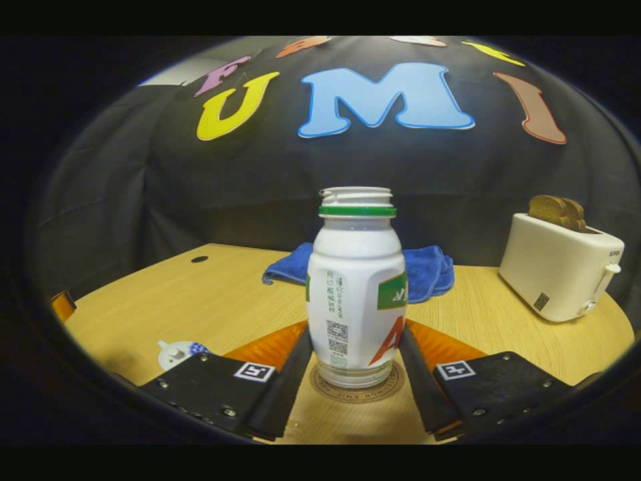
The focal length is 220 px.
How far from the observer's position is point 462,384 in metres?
0.05

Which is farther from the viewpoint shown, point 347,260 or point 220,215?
point 220,215

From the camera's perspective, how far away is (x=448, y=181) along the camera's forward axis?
1.188ft

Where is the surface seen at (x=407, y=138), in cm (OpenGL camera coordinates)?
(16.2, 23.3, -36.7)

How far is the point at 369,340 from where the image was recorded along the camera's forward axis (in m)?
0.10

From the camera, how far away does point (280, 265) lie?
40.0 centimetres

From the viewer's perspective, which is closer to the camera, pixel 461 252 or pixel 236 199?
pixel 461 252

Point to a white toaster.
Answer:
[556, 274]

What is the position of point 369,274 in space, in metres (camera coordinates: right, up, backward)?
(0.022, -0.017, -0.095)

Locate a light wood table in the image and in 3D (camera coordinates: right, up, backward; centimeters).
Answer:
(499, 321), at (22.6, -11.2, -19.1)

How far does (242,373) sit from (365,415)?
120 millimetres

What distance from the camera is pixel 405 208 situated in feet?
1.37

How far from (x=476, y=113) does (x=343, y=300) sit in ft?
1.55

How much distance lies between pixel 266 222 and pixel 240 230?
0.10 metres

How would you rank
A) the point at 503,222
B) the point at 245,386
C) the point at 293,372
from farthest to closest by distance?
the point at 503,222
the point at 293,372
the point at 245,386

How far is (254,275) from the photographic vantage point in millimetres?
435

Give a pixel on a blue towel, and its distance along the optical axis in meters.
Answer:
(422, 270), 0.338 meters

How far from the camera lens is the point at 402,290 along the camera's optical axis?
0.343ft

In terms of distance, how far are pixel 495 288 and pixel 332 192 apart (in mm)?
344

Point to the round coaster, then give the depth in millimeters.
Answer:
(360, 395), 122 millimeters

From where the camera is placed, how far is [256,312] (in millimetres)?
294
